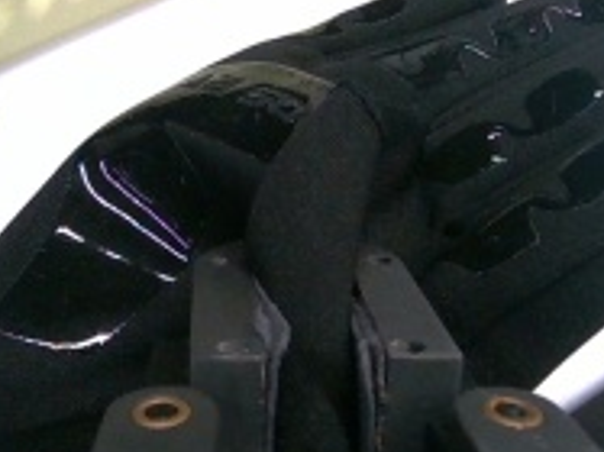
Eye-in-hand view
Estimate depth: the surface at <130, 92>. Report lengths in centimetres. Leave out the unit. 24.0
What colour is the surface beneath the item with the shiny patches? White
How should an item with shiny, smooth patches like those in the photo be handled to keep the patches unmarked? Gently, without scraping the patches
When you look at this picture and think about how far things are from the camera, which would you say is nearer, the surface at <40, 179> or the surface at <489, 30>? surface at <489, 30>
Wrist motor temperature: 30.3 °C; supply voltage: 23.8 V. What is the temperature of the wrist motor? The wrist motor is at 30.3 °C.
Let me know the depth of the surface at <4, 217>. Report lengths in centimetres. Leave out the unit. 20.7
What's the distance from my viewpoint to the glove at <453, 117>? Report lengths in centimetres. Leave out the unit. 14.6
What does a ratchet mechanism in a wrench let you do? It lets you keep turning a fastener in one direction without lifting the wrench off to reposition it.
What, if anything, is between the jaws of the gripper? A narrow, soft black fabric part of the item is between the jaws.
